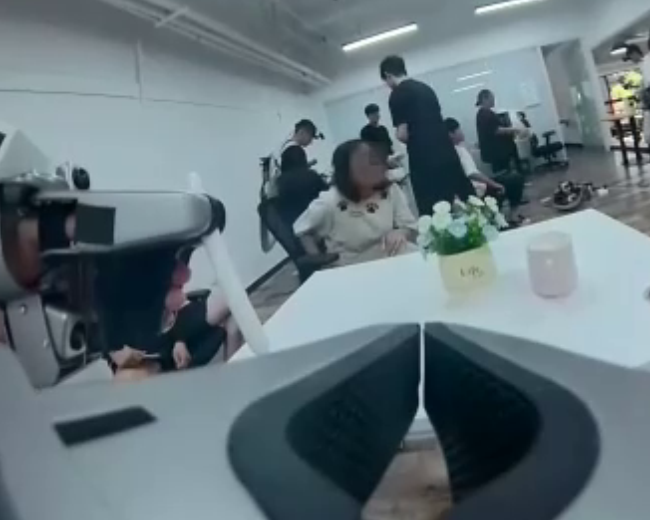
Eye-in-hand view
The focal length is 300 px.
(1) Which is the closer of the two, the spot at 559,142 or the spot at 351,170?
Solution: the spot at 351,170
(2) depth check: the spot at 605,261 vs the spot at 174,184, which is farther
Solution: the spot at 174,184
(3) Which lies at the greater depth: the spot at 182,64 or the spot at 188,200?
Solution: the spot at 182,64
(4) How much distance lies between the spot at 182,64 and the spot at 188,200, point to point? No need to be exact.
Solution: approx. 3.7 metres
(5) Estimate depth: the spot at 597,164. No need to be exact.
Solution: approx. 3.2 metres
